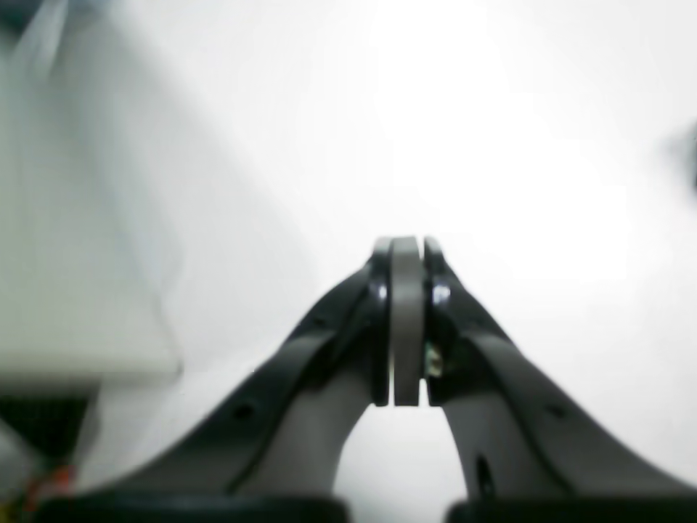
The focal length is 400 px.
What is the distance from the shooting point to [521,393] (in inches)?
2.41

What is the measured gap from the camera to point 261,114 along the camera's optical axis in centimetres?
42.2

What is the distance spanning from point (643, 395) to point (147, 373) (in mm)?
382

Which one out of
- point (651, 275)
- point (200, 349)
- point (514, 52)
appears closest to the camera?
point (651, 275)

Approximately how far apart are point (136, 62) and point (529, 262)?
0.609 meters

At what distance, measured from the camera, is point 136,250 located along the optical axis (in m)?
0.477

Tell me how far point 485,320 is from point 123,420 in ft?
1.484

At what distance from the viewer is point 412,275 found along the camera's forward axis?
0.321 ft

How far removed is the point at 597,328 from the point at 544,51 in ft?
0.597

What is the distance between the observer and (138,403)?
1.385 ft

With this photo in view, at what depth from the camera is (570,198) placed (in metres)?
0.220

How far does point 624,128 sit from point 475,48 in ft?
0.409

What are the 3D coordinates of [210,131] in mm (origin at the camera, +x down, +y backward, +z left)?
(-147, -472, 153)

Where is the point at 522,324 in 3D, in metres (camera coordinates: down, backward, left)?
(0.038, -0.224, -0.104)

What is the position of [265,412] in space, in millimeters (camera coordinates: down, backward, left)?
(24, -64, 13)

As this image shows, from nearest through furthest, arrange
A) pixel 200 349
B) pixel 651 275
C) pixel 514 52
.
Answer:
pixel 651 275, pixel 514 52, pixel 200 349

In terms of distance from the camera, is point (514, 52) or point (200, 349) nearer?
point (514, 52)

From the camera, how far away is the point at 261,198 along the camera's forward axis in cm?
39.8

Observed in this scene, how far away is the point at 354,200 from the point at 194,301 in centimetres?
20.6

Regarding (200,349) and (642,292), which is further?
(200,349)

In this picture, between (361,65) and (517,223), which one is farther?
(361,65)

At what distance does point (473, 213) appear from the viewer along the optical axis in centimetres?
25.7

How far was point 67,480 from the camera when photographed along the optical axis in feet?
1.460
